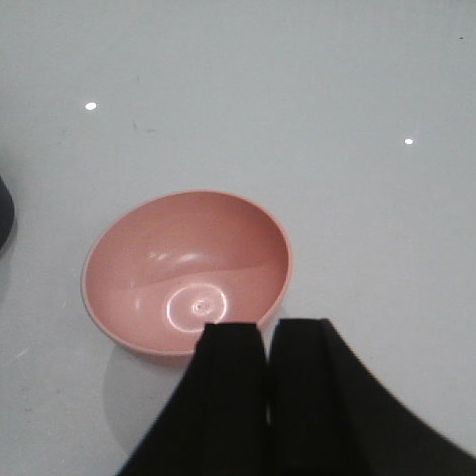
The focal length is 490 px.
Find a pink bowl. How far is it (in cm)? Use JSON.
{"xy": [189, 260], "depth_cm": 37.2}
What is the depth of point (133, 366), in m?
0.336
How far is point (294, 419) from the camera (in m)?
0.081
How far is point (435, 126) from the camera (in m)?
0.506
